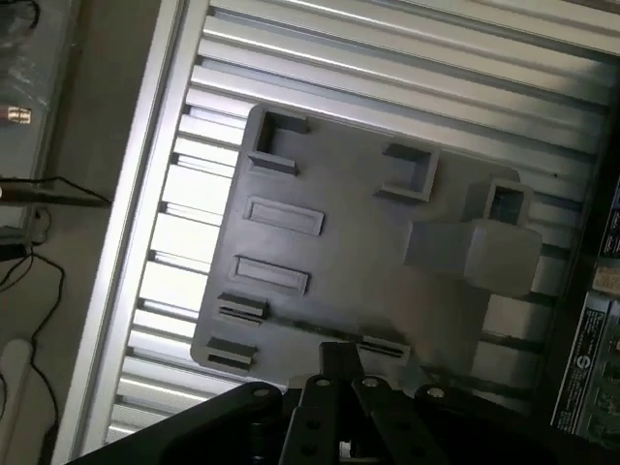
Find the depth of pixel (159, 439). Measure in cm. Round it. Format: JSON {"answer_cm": 8}
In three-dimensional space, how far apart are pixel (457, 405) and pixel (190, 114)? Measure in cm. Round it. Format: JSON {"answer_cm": 29}
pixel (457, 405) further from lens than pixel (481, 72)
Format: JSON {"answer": false}
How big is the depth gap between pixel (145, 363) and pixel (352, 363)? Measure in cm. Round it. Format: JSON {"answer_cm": 18}
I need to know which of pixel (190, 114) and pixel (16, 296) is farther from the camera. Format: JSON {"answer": "pixel (16, 296)"}
